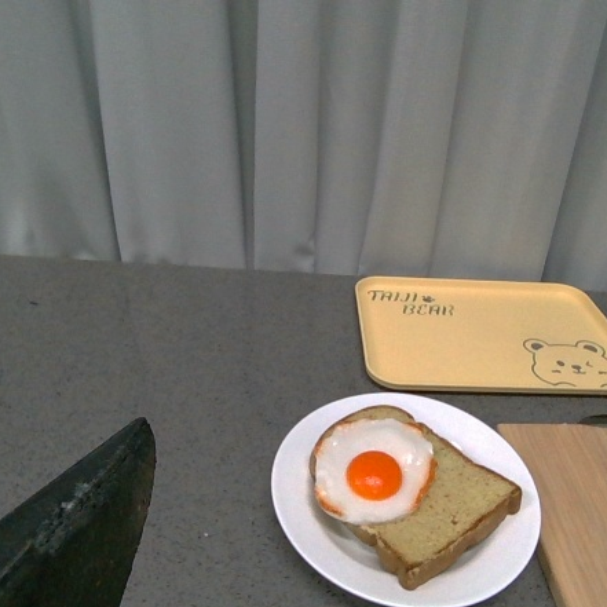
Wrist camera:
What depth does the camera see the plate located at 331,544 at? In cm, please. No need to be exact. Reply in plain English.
It's 37 centimeters away.

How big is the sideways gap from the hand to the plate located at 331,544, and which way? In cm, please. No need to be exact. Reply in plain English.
Approximately 1 centimeter to the left.

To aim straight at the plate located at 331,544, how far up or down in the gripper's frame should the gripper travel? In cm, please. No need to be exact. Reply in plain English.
A correction of 24 centimeters down.

